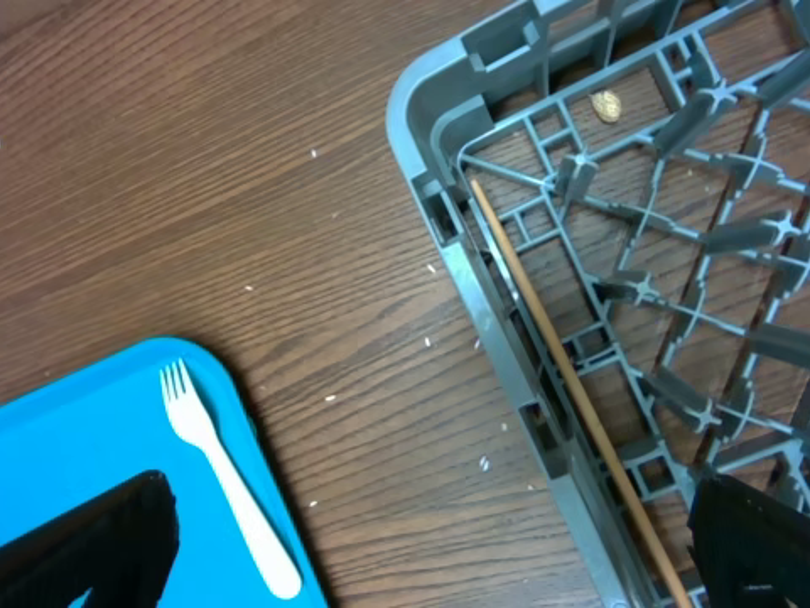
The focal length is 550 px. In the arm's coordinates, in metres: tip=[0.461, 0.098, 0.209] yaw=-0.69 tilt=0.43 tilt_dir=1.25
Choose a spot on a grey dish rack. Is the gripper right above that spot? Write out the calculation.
Grey dish rack: at (493, 66)
Where the gripper would land: (499, 352)
Error right in the image ≈ 0.001 m
Error up in the image ≈ 0.127 m
Image right, in the arm's axes = (cos(yaw), sin(yaw)) = (cos(-0.69), sin(-0.69)) = (0.771, -0.637)
Image up, in the arm's axes = (-sin(yaw), cos(yaw)) = (0.637, 0.771)
Move = error right × image right + error up × image up = 0.001 × (0.771, -0.637) + 0.127 × (0.637, 0.771) = (0.082, 0.097) m
Goal = tip + move = (0.461, 0.098) + (0.082, 0.097) = (0.543, 0.195) m
Distance to move = √(0.082² + 0.097²) = 0.127 m
Lined up (within 0.02 m)? 0.127 ≥ 0.02, so no
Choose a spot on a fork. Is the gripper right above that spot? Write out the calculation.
Fork: at (189, 416)
Where the gripper would land: (499, 352)
Error right in the image ≈ -0.187 m
Error up in the image ≈ -0.043 m
Image right, in the arm's axes = (cos(yaw), sin(yaw)) = (cos(-0.69), sin(-0.69)) = (0.771, -0.637)
Image up, in the arm's axes = (-sin(yaw), cos(yaw)) = (0.637, 0.771)
Move = error right × image right + error up × image up = -0.187 × (0.771, -0.637) + (-0.043) × (0.637, 0.771) = (-0.172, 0.086) m
Goal = tip + move = (0.461, 0.098) + (-0.172, 0.086) = (0.289, 0.184) m
Distance to move = √((-0.172)² + 0.086²) = 0.192 m
Lined up (within 0.02 m)? 0.192 ≥ 0.02, so no
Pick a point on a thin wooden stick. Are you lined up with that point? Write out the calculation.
Thin wooden stick: at (665, 566)
Where the gripper would land: (499, 352)
Error right in the image ≈ 0.085 m
Error up in the image ≈ -0.105 m
Image right, in the arm's axes = (cos(yaw), sin(yaw)) = (cos(-0.69), sin(-0.69)) = (0.771, -0.637)
Image up, in the arm's axes = (-sin(yaw), cos(yaw)) = (0.637, 0.771)
Move = error right × image right + error up × image up = 0.085 × (0.771, -0.637) + (-0.105) × (0.637, 0.771) = (-0.001, -0.135) m
Goal = tip + move = (0.461, 0.098) + (-0.001, -0.135) = (0.460, -0.037) m
Distance to move = √((-0.001)² + (-0.135)²) = 0.135 m
Lined up (within 0.02 m)? 0.135 ≥ 0.02, so no
